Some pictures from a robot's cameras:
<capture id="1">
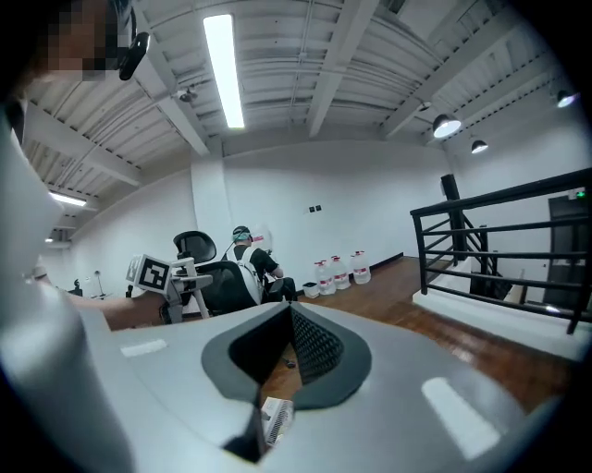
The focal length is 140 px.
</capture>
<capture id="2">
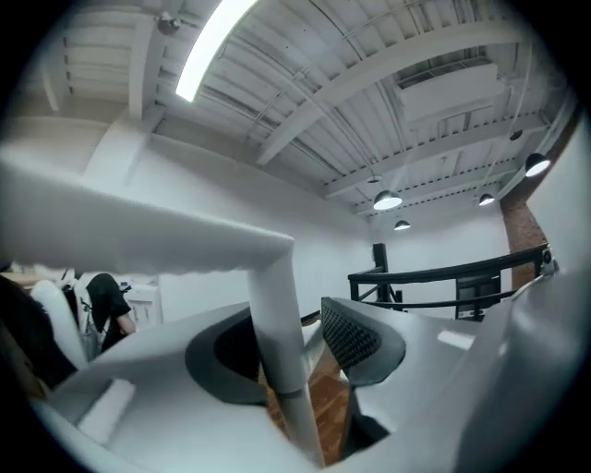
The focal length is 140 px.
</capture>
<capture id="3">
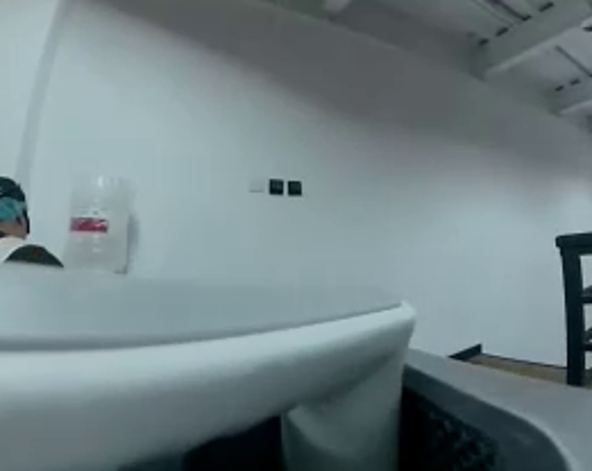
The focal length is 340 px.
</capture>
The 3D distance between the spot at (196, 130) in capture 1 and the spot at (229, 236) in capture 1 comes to 1.57 meters.
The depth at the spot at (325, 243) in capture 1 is 2.34 meters.
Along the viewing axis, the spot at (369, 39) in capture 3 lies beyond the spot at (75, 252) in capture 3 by 0.98 meters.
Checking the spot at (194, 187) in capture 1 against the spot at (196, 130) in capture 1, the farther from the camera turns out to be the spot at (194, 187) in capture 1.
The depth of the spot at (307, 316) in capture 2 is 2.38 meters.
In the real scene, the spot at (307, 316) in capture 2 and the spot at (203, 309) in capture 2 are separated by 1.79 meters, point to point.
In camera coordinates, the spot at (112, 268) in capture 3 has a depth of 1.44 meters.
